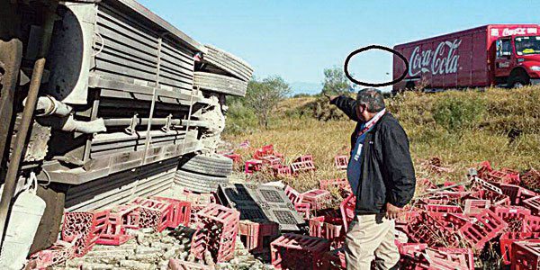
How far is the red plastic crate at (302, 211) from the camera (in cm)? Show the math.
Opposite edges: (304, 202), (304, 219)
Real size ≈ 26.7 cm
Size in the image = 219 - 202 = 17 px
Focal length ≈ 460 px
Distance from the camera = focal length · real size / size in the image = 460 · 26.7 / 17 = 722.5 cm
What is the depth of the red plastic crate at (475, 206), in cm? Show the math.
Opposite edges: (463, 205), (490, 205)
Real size ≈ 37.6 cm
Size in the image = 490 - 463 = 27 px
Distance from the camera = focal length · real size / size in the image = 460 · 37.6 / 27 = 640.6 cm
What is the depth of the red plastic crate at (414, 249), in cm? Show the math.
Opposite edges: (397, 246), (427, 247)
Real size ≈ 30.6 cm
Size in the image = √((427 - 397)² + (247 - 246)²) = 30 px
Distance from the camera = focal length · real size / size in the image = 460 · 30.6 / 30 = 469.2 cm
